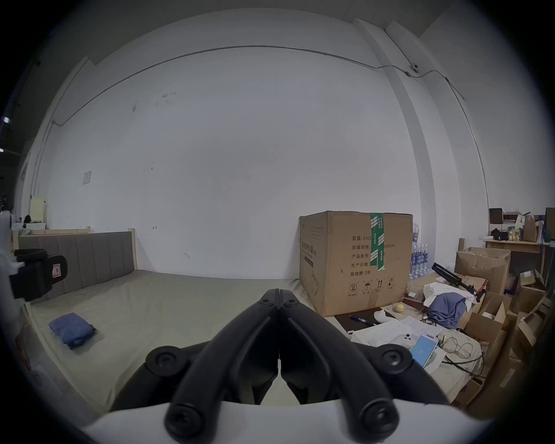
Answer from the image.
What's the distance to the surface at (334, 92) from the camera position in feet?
Looks like 4.4 ft.
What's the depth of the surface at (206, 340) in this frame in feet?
The depth is 1.5 ft.
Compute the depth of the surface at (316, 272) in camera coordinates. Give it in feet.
Roughly 2.7 ft from the viewpoint.
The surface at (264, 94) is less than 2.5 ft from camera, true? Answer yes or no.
no
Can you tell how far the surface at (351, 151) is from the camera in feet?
Looks like 4.4 ft.
